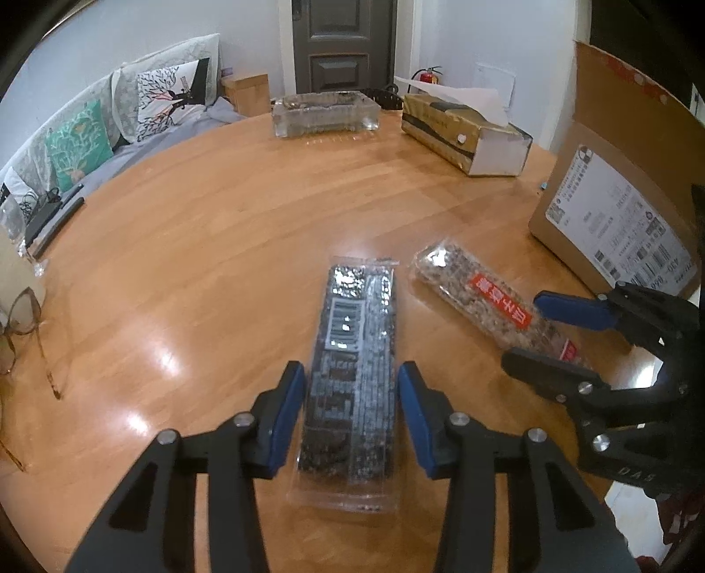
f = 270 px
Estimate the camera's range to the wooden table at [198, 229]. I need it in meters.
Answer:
0.203 meters, roughly.
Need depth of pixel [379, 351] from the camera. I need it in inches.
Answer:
It's 5.0 inches away.
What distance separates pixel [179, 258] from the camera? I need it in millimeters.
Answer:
Its depth is about 182 millimeters.
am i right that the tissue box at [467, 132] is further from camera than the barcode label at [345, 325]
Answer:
Yes
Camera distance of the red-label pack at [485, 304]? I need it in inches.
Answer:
Maybe 5.6 inches.
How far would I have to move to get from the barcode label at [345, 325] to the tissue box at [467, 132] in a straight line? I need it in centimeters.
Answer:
Close to 24.4 centimeters.
